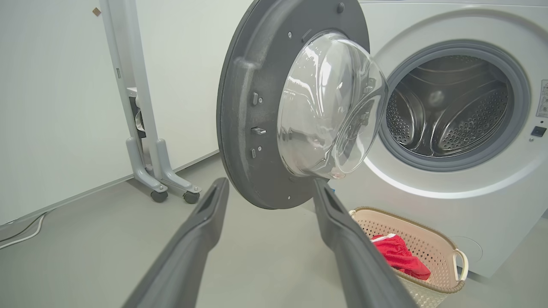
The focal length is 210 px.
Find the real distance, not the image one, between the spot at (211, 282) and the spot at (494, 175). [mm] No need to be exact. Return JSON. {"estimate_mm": 744}
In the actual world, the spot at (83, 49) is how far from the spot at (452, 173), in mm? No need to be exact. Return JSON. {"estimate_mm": 1152}
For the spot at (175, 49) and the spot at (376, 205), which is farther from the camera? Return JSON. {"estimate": "spot at (175, 49)"}
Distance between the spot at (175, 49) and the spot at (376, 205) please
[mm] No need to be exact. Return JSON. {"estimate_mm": 925}
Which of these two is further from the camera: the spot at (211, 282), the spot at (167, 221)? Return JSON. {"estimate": "spot at (167, 221)"}
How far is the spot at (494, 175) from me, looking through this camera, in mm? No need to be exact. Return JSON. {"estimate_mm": 495}
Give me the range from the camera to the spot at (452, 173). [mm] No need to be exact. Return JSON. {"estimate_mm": 551}
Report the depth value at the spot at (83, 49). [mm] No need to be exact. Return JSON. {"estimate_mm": 614}
